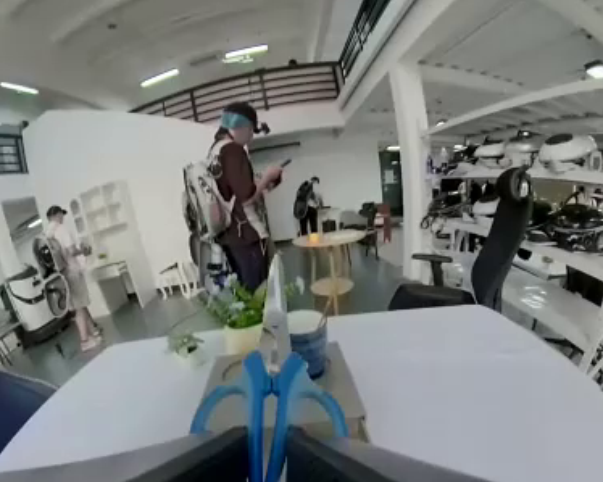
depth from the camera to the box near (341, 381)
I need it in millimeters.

Approx. 324mm.

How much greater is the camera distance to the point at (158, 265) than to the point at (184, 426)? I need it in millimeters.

Approx. 3151mm.

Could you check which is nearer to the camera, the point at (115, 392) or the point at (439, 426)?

The point at (439, 426).

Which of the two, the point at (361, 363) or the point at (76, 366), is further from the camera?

The point at (76, 366).

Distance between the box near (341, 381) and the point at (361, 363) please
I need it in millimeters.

Approx. 125mm.

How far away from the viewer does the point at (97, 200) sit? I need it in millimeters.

Approx. 3137mm.

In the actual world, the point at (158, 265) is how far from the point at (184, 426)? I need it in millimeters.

Approx. 3741mm.

